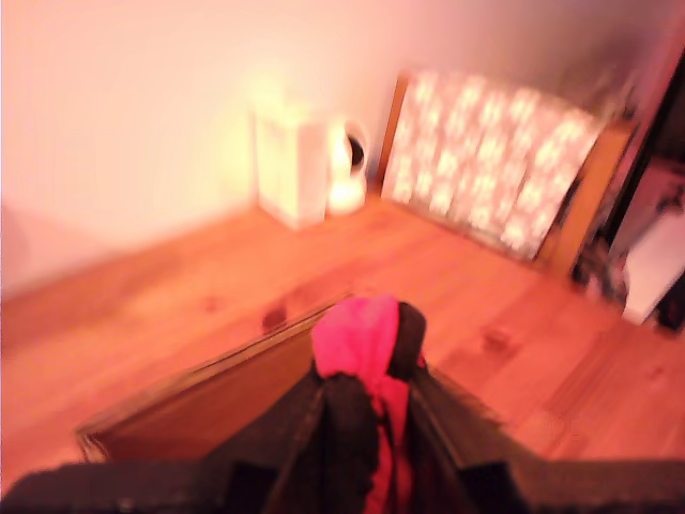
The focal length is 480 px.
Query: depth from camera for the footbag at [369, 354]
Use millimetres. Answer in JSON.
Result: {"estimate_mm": 108}
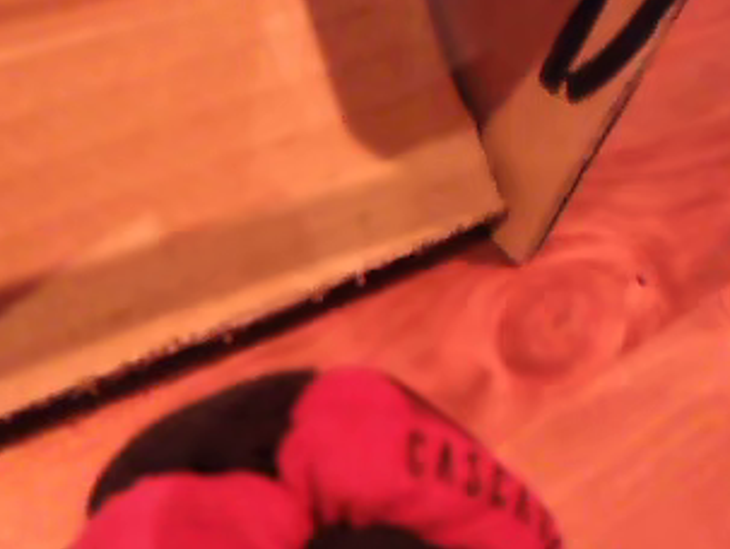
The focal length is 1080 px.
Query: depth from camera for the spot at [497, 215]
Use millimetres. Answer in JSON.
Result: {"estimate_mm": 195}
